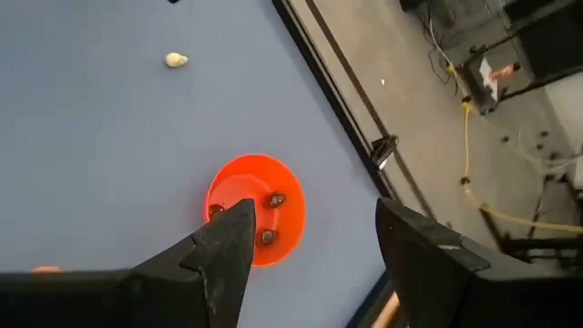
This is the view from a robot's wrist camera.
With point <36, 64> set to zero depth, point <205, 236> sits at -0.20 meters.
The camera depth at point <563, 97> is 3.39 meters.
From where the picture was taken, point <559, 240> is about 2.40 meters away.
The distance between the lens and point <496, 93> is 2.97 meters.
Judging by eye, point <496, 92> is 2.96 meters from the camera.
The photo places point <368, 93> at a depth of 1.94 meters.
